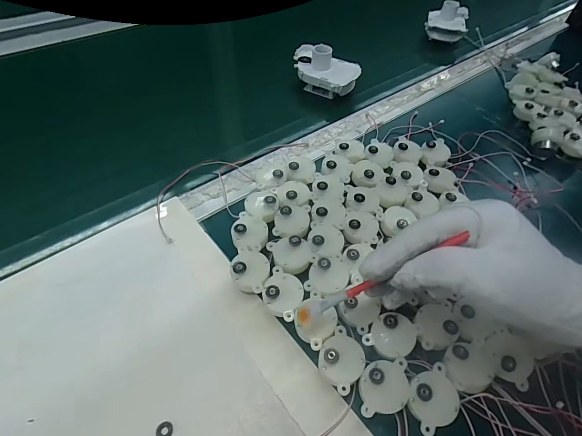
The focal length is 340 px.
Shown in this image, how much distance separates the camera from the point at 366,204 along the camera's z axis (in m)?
0.326

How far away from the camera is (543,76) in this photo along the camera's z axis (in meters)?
0.482

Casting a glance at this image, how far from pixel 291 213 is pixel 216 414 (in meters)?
0.167

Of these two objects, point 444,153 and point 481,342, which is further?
point 444,153

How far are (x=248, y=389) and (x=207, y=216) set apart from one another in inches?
6.49

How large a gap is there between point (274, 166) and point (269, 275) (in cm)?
12.6

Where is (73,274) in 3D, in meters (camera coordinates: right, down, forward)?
(-0.185, 0.048, 0.298)

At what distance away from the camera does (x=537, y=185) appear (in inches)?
15.29

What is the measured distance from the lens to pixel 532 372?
23.9cm

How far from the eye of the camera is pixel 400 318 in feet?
0.827

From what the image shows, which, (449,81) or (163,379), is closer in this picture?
(163,379)

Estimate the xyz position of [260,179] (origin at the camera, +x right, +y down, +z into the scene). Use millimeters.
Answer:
(-30, -39, 340)

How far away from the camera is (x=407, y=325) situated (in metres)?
0.249

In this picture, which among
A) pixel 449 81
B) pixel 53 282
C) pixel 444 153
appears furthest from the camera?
pixel 449 81

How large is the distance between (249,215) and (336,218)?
0.262 feet

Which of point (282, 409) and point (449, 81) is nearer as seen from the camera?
point (282, 409)

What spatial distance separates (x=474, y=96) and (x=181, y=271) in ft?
1.534

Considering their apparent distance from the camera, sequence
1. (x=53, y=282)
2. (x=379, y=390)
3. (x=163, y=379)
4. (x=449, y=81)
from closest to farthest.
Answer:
(x=379, y=390) < (x=163, y=379) < (x=53, y=282) < (x=449, y=81)

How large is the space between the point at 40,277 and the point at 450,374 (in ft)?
1.086

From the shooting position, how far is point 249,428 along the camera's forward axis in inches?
9.12

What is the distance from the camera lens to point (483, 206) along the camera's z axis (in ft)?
0.639

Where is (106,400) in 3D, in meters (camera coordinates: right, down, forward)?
(-0.127, 0.126, 0.241)

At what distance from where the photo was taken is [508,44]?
1.969 ft
